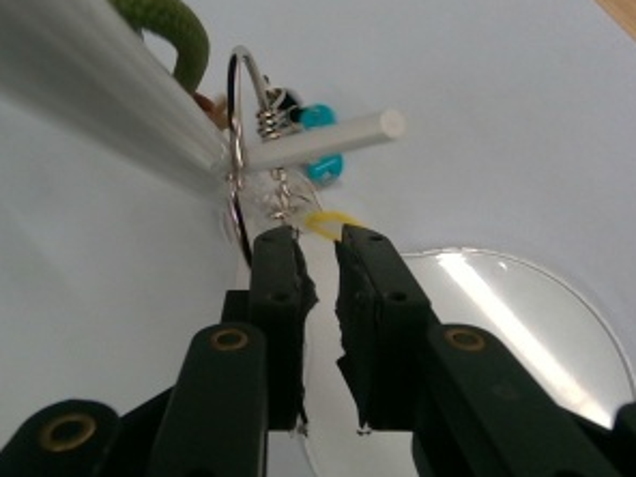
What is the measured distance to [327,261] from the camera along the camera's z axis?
264 mm

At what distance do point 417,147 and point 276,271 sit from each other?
200mm

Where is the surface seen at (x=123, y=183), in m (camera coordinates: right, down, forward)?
(-0.120, -0.034, 0.279)

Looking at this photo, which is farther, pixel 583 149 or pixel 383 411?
pixel 583 149

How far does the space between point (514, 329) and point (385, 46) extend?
174 millimetres

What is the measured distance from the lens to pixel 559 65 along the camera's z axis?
0.27 meters

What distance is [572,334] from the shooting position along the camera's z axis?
0.26m

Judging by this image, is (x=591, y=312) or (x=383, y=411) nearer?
(x=383, y=411)

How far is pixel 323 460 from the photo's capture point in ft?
0.82

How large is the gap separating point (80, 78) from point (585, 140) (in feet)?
0.89

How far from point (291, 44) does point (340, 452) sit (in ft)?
0.77

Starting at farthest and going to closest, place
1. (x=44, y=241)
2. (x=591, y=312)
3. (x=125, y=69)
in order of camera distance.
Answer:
(x=44, y=241) > (x=591, y=312) > (x=125, y=69)

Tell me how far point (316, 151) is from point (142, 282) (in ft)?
0.64

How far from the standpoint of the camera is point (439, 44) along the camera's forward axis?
0.27 m

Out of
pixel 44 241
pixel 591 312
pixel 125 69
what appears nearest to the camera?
pixel 125 69

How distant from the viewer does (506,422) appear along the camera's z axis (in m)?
0.06

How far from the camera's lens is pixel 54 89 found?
2.34 inches

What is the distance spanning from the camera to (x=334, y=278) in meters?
0.26

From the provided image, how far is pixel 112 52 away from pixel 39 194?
264mm

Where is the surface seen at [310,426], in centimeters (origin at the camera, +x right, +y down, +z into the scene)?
(-0.5, 10.1, 25.2)

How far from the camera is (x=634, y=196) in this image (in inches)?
10.32

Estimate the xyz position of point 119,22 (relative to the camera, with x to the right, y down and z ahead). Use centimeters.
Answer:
(-3.0, -3.2, 6.7)

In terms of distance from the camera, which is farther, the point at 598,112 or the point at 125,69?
the point at 598,112
